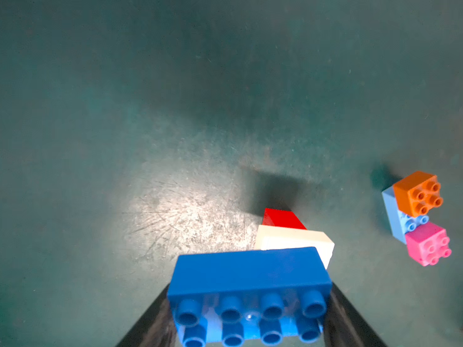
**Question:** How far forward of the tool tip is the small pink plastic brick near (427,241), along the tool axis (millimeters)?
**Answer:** Along where the gripper points, the separation between its tips and the small pink plastic brick near (427,241) is 100 mm.

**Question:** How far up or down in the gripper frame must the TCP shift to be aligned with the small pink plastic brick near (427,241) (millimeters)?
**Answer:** The TCP, moving up or down in the gripper's own frame to center on the small pink plastic brick near (427,241), needs to go 57 mm down.

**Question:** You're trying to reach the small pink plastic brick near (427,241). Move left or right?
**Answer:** Relative to the gripper, the small pink plastic brick near (427,241) is on the right.

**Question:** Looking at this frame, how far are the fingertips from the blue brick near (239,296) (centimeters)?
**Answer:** The distance from the fingertips to the blue brick near (239,296) is 2.0 cm.

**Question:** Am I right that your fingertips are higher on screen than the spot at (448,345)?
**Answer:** Yes.

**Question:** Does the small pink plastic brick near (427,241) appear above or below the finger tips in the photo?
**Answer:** The small pink plastic brick near (427,241) appears above the finger tips in the photo.

